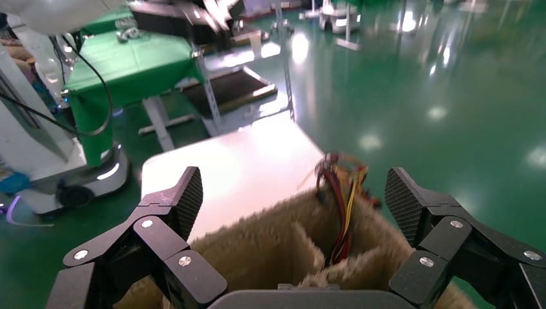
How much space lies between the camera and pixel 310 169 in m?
0.891

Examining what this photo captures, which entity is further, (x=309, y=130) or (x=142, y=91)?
(x=309, y=130)

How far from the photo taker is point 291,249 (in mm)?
435

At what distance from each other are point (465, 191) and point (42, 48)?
2364mm

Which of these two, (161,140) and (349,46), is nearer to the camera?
(161,140)

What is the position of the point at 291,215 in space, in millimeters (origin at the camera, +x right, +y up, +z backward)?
(25, -84, -407)

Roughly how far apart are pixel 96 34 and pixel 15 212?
1.489m

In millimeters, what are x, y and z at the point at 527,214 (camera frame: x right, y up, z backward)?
(1335, -302, -1470)

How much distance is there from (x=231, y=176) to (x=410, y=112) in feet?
6.831

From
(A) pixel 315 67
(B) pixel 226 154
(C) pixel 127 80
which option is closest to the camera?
(B) pixel 226 154

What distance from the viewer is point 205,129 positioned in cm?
261.8

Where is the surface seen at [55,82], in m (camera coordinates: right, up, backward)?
(-1.064, 0.363, -1.349)

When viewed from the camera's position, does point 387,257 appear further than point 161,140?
No

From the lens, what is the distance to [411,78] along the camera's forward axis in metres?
3.007

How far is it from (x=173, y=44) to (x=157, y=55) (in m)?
0.195

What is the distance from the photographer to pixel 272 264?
0.436 metres

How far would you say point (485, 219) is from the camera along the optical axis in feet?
4.823

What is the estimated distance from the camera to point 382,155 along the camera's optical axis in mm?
2023

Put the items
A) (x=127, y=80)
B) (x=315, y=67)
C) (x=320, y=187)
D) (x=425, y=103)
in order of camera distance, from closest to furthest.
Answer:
(x=320, y=187) → (x=127, y=80) → (x=425, y=103) → (x=315, y=67)

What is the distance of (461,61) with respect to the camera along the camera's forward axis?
3.199 metres

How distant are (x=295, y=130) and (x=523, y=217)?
1344 millimetres

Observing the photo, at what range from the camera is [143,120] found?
9.849 ft

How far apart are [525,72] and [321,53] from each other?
7.535 ft
